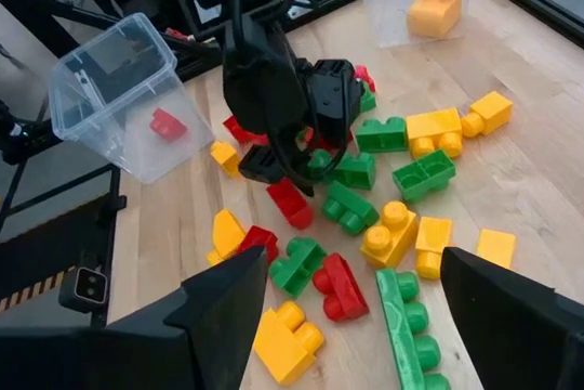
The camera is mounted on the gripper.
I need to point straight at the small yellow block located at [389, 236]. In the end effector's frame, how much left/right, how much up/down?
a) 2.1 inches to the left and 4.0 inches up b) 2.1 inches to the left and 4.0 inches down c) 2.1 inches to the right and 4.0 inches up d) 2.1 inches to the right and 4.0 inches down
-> d
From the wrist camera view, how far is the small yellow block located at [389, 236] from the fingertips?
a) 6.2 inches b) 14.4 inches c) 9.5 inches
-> c
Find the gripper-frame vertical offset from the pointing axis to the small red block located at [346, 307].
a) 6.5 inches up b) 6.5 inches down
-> b
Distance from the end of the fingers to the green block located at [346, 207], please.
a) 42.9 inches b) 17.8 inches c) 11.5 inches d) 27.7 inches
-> c
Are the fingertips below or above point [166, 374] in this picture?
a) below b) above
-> b
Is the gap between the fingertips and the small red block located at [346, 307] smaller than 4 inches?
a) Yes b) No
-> b
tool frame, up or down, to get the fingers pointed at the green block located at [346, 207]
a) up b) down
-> b
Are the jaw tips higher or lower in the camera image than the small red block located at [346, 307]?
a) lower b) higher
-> b
